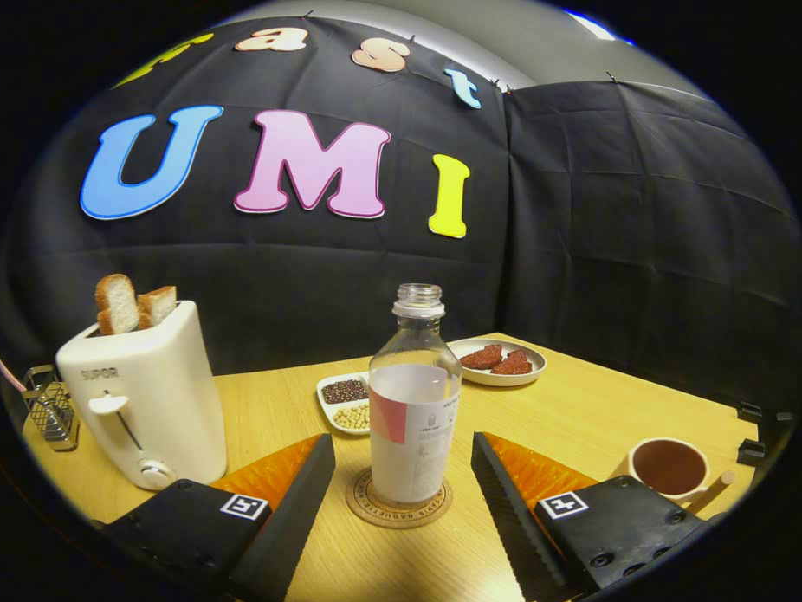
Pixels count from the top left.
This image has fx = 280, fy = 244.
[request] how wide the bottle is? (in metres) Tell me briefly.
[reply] For the bottle, the width is 0.053 m.
